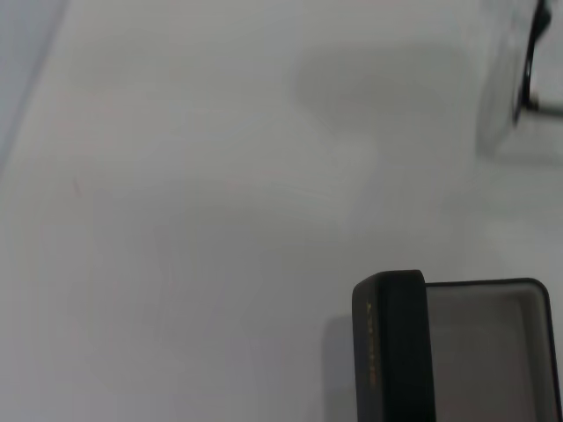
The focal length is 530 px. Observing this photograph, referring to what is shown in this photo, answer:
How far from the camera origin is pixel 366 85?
350mm

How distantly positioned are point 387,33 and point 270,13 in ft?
0.281

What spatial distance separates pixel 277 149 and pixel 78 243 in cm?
14.4

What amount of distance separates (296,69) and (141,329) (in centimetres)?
19.7

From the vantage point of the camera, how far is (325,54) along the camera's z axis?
365mm

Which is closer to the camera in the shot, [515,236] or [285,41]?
[515,236]

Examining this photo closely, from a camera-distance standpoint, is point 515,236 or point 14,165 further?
point 14,165

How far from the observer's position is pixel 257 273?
1.060 feet

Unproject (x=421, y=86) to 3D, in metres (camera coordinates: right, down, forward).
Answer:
(0.092, -0.080, 0.340)

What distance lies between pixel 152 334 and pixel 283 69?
0.195m

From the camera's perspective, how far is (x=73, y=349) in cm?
31.9

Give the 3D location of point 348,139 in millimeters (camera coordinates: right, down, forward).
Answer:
(46, -47, 341)

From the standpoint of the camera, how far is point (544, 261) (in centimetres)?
29.3

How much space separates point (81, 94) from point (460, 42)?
0.259 metres

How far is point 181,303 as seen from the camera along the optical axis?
0.324m

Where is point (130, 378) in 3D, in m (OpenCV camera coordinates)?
(-0.083, 0.094, 0.307)

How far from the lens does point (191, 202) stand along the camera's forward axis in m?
0.346

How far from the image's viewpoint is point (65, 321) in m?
0.327

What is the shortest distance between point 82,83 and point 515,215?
30.2 cm

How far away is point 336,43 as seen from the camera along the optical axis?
0.366 meters
